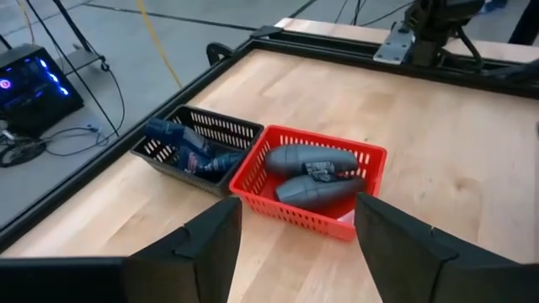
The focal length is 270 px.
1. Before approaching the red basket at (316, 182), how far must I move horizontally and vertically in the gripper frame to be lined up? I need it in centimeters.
4 right and 8 down
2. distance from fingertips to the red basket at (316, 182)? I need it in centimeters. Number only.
20
